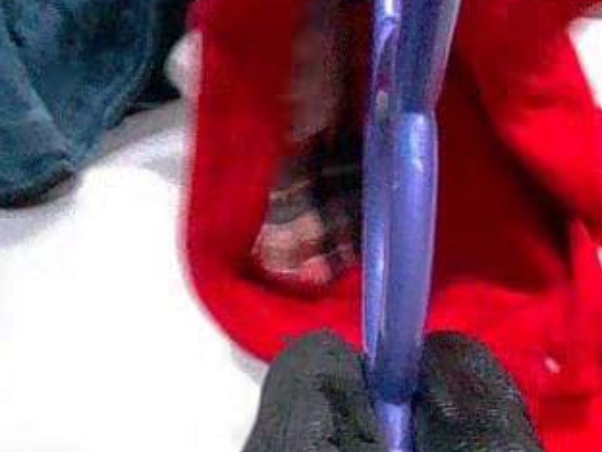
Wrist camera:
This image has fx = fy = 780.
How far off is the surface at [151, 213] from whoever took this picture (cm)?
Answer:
Roughly 41.8 centimetres from the viewpoint.
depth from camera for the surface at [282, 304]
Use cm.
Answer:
The depth is 28.4 centimetres.
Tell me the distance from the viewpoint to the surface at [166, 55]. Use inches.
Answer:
Estimated at 21.3 inches.
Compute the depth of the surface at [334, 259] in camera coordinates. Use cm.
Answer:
The depth is 28.8 centimetres.
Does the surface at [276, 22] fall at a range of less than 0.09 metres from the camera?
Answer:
no
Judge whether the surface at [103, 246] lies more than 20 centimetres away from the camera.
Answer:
yes
